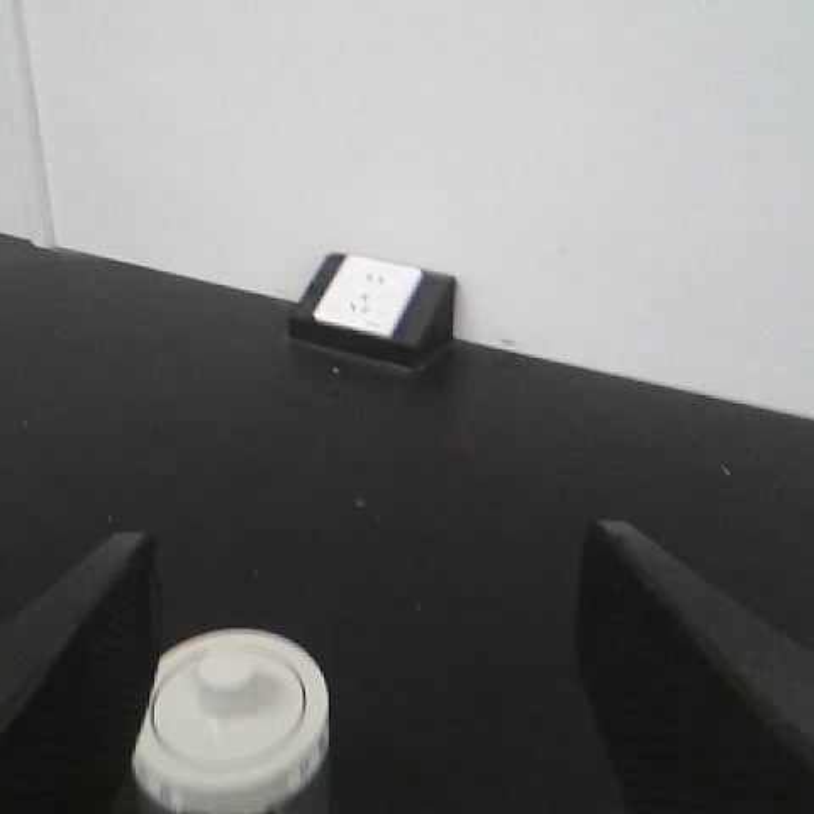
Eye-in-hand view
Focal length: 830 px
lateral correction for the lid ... left
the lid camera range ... 32.4 cm
